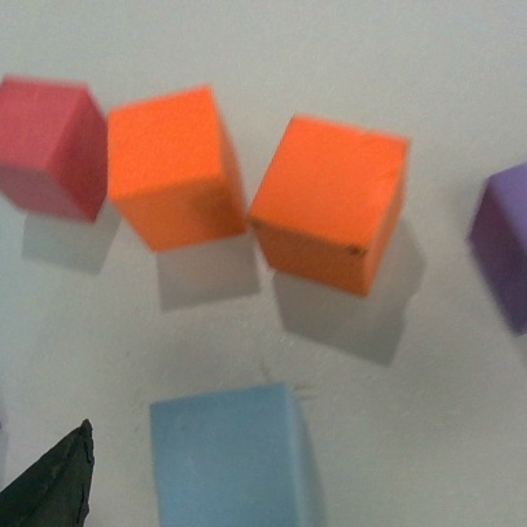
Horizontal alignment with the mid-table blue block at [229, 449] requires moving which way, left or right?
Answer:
left
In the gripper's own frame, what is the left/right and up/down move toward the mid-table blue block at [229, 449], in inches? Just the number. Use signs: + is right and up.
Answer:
(-0.7, -3.5)
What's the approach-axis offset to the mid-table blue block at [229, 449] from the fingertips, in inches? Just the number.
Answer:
3.4
